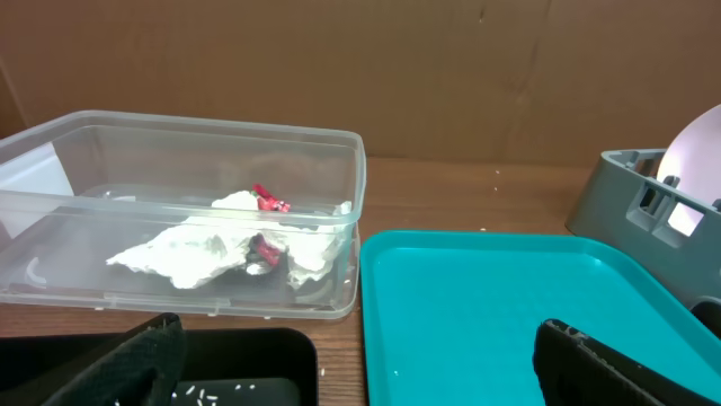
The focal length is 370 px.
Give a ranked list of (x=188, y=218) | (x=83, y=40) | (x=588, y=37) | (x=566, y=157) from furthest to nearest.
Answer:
(x=566, y=157)
(x=588, y=37)
(x=83, y=40)
(x=188, y=218)

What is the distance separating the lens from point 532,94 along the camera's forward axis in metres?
0.59

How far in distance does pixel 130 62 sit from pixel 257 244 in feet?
1.35

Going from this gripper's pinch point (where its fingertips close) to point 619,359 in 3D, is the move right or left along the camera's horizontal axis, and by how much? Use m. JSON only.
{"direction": "right", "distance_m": 0.051}

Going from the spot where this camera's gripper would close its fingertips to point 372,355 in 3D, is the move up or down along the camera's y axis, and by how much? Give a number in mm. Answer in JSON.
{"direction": "down", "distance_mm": 78}

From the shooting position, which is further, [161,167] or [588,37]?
[588,37]

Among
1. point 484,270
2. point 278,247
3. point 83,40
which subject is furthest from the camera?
point 83,40

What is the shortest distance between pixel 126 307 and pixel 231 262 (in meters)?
0.10

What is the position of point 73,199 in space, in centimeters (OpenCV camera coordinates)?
(-19.8, -0.3, 25.0)

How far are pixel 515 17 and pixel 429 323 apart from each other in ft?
1.51

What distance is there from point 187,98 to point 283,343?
445 mm

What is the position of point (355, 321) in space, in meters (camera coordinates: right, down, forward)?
(-0.005, 0.100, 0.310)

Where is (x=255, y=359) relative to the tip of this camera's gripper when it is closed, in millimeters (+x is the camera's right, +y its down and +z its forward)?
(-71, 72, 153)

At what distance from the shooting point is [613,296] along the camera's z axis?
36.3 cm

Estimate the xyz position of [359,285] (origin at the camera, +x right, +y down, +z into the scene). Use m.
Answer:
(-0.002, 0.076, 0.341)

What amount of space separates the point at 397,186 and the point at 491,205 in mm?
134

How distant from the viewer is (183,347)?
96mm

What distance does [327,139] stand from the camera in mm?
404

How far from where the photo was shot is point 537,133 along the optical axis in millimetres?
625

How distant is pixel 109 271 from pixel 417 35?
474mm

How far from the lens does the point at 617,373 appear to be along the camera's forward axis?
6.7cm

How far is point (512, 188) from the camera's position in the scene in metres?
0.56

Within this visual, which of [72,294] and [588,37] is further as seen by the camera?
[588,37]

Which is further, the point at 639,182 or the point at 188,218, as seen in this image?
the point at 639,182

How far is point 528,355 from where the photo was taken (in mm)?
292

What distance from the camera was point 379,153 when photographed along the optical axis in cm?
61.9

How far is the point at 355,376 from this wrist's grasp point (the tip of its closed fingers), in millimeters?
195
